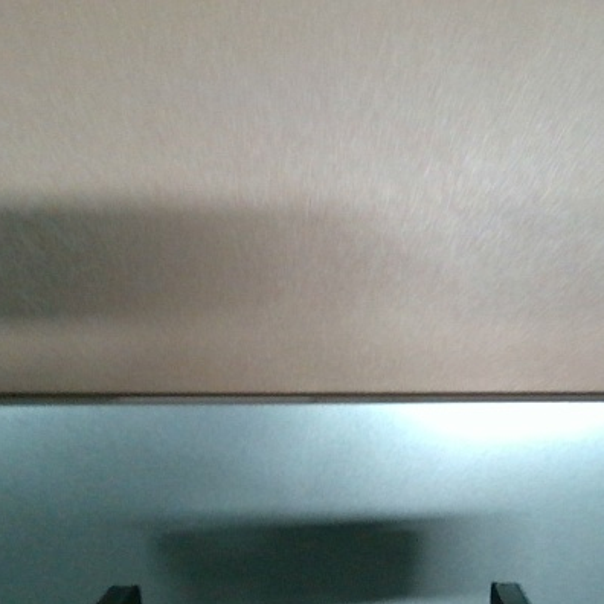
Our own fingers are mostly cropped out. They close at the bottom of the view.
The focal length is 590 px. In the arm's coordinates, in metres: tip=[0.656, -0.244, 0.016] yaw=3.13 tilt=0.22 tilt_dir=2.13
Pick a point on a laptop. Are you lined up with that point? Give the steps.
Laptop: pixel (314, 545)
Going straight down, the gripper lands at: (315, 567)
Error right in the image ~ 0.000 m
Error up in the image ~ 0.007 m
Image right, in the arm's axes = (cos(yaw), sin(yaw)) = (cos(3.13), sin(3.13)) = (-1.000, 0.012)
Image up, in the arm's axes = (-sin(yaw), cos(yaw)) = (-0.012, -1.000)
Move = error right * image right + error up * image up = 0.000 * (-1.000, 0.012) + 0.007 * (-0.012, -1.000) = (0.000, -0.007) m
New position = tip + move = (0.656, -0.244) + (0.000, -0.007) = (0.656, -0.251) m
Length of the move = sqrt(0.000**2 + (-0.007)**2) = 0.007 m
Lined up (within 0.02 m)? 0.007 < 0.02, so yes
